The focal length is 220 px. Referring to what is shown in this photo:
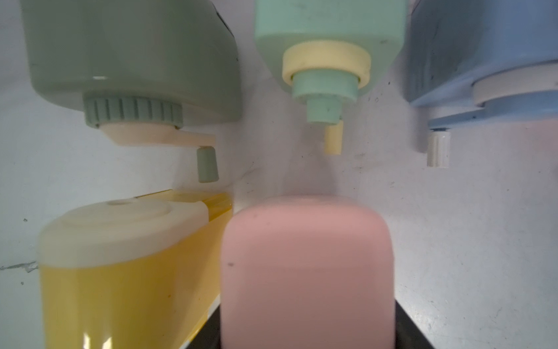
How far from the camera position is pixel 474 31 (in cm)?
7.2

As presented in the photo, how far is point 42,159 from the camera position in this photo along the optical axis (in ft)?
0.58

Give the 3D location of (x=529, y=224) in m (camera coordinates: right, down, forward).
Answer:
(0.157, 0.029, 0.125)

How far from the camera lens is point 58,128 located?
17.3 centimetres

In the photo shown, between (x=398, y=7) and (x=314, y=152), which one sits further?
(x=314, y=152)

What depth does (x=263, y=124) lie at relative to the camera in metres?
0.15

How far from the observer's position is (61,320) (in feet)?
0.27

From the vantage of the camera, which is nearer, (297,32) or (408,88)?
(297,32)

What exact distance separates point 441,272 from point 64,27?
0.21 meters

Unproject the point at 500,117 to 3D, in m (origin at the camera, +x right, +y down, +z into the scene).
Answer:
(0.084, -0.020, 0.076)

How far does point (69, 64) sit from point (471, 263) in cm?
21.5

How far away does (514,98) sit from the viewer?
0.07 m

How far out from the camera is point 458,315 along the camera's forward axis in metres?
0.14

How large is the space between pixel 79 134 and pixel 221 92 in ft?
0.41

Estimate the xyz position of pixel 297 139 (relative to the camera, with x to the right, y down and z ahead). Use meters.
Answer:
(0.013, -0.022, 0.145)

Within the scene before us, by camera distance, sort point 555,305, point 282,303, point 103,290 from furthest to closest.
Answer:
point 555,305, point 103,290, point 282,303

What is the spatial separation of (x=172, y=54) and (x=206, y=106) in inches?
0.93

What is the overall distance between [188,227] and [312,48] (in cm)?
9.0

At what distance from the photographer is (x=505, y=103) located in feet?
0.23

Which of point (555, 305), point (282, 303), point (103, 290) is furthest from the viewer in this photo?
point (555, 305)

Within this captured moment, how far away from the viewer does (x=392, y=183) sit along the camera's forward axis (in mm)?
137

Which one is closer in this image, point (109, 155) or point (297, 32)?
point (297, 32)

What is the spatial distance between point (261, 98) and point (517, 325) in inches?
8.54
